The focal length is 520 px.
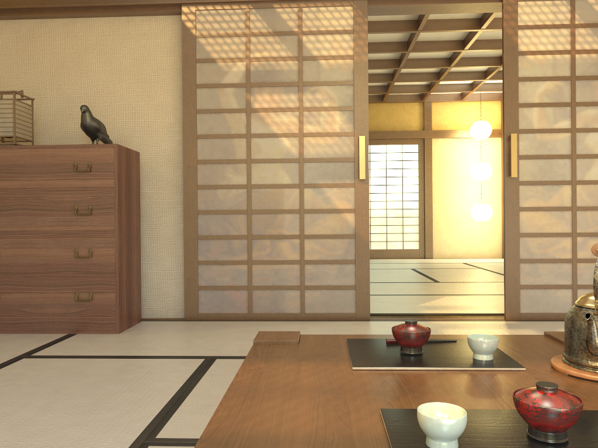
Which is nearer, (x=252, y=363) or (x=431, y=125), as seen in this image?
(x=252, y=363)

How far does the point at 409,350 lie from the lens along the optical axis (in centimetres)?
132

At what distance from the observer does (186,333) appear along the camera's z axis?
10.6ft

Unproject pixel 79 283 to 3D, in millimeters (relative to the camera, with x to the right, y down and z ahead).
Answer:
(-1379, 372, 3247)

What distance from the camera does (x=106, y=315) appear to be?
10.6 feet

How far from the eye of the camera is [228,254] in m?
3.69

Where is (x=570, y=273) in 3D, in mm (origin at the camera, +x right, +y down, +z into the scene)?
(1881, 341, 3584)

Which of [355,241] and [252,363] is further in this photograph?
[355,241]

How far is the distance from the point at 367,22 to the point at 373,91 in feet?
17.7

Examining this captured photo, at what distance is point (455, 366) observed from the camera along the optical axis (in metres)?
1.21

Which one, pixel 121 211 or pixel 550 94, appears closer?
pixel 121 211

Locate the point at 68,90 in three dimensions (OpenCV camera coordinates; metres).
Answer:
(-1.71, -0.99, 3.85)

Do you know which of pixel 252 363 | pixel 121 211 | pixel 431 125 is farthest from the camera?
pixel 431 125

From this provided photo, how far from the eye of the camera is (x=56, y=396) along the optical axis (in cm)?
206

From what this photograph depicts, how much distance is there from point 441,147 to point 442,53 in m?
2.60

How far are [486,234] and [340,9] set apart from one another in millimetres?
6893

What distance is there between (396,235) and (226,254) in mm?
6363

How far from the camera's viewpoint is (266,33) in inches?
144

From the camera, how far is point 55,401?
2.01 metres

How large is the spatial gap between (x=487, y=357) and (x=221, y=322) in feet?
8.32

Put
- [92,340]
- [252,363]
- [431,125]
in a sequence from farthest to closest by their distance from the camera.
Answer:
[431,125] → [92,340] → [252,363]

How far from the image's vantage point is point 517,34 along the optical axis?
3585mm

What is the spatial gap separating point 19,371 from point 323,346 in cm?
172
